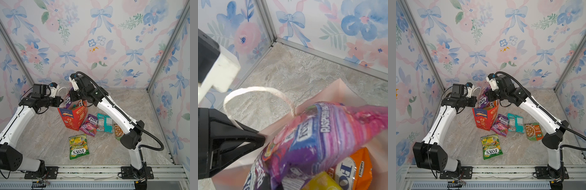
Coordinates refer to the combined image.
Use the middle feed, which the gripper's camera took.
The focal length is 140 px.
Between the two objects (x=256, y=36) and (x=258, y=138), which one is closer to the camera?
(x=258, y=138)

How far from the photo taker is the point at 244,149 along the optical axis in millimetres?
179

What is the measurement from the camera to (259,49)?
2.291ft

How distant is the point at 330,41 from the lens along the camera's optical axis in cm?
54.7

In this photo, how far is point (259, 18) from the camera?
62.5 cm

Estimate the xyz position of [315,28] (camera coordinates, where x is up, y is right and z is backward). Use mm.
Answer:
(224, 76, -545)

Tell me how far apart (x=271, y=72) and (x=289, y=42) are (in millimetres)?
176

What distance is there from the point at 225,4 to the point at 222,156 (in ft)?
1.69

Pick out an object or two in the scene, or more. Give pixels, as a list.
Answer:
- white cord handle (256, 89)

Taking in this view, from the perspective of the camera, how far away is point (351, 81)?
50.0 cm

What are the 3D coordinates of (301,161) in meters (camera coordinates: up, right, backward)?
(-0.039, 0.005, -0.088)

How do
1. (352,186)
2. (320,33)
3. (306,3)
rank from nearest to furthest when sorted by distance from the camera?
(352,186) → (306,3) → (320,33)

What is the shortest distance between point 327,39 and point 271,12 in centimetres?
27.0

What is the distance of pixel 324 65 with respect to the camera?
0.56 m

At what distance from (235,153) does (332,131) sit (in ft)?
0.44

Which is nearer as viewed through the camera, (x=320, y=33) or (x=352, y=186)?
(x=352, y=186)

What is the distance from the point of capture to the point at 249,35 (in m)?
0.62

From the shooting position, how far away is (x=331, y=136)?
0.09 m
